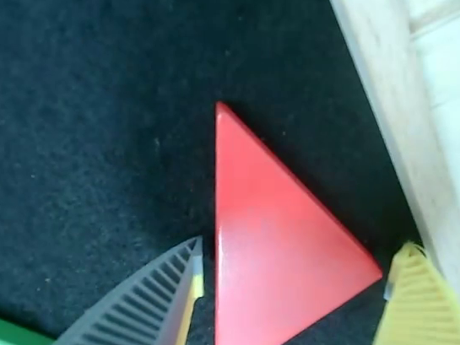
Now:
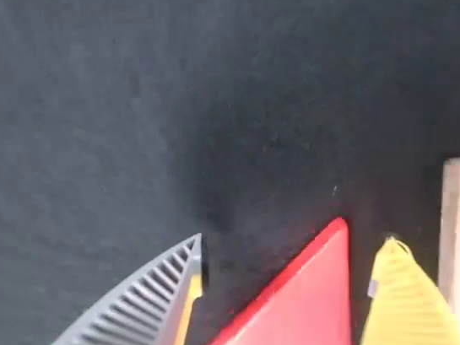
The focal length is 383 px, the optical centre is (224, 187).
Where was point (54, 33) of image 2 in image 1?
out of view
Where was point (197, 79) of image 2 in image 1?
out of view
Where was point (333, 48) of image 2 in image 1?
out of view
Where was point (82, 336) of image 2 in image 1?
on the gripper
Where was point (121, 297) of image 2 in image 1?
on the gripper
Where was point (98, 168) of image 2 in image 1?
out of view
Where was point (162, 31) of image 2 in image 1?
out of view
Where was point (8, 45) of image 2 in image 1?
out of view
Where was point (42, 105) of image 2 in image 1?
out of view
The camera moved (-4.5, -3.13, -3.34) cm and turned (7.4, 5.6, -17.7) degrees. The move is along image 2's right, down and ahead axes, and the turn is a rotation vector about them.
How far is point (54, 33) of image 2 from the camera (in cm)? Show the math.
In image 1: out of view, so can't triangulate
Depth ~ 10.5 cm
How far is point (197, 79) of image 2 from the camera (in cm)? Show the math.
In image 1: out of view, so can't triangulate
Depth ~ 10.9 cm
